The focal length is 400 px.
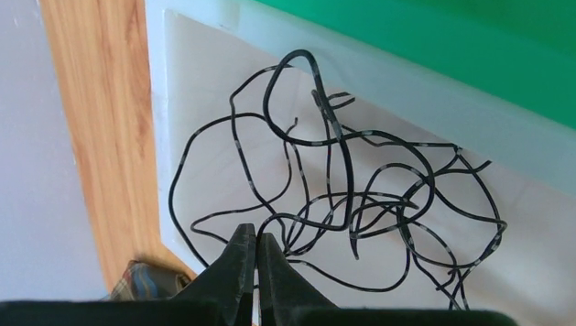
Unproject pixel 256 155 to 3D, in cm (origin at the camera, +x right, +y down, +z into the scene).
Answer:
(-1.5, -0.3, 18.4)

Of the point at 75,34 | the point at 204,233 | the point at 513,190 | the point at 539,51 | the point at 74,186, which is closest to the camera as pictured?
the point at 539,51

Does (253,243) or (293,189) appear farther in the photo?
(293,189)

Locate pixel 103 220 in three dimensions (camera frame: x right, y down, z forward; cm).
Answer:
(-21.8, 6.7, 44.9)

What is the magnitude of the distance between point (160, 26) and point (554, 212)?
14.3cm

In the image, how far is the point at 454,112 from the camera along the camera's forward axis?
0.239 ft

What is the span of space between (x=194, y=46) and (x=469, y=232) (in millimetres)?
127

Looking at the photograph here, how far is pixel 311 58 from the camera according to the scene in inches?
3.35

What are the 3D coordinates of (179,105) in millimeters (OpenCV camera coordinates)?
(-36, -19, 131)

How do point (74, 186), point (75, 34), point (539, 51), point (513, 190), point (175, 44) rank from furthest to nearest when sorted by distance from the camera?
1. point (74, 186)
2. point (75, 34)
3. point (513, 190)
4. point (175, 44)
5. point (539, 51)

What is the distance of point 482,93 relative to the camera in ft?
0.227

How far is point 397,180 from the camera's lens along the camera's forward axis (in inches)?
6.94

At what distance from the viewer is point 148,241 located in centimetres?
39.1

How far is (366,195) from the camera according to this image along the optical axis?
181mm

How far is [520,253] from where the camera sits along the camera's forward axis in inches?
6.02

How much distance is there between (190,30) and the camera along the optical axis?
116 millimetres

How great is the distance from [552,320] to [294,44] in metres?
0.149

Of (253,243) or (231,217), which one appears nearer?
(253,243)

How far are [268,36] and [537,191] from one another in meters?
0.110

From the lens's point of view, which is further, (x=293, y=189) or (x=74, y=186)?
(x=74, y=186)

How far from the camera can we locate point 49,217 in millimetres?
434

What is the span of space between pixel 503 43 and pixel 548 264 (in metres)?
0.118
